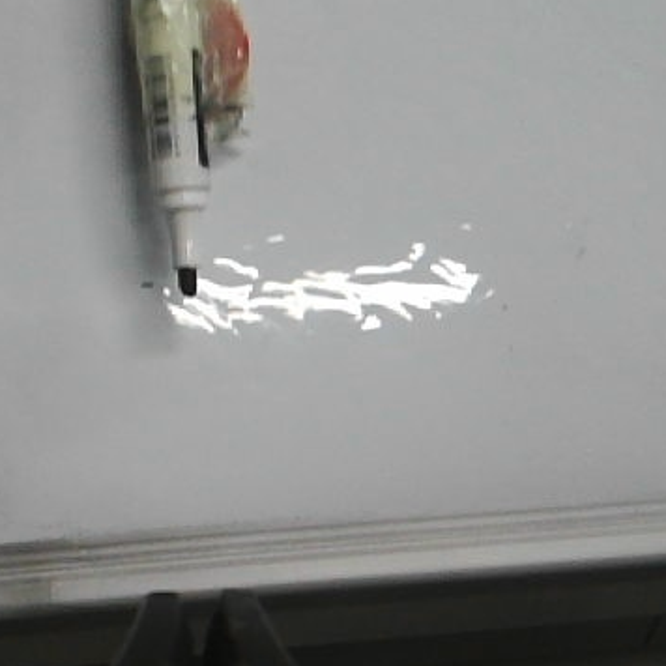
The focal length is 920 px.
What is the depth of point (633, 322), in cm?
25.3
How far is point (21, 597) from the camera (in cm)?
24.2
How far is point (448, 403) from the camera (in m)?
0.250
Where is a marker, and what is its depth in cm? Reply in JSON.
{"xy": [167, 14], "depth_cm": 20.2}
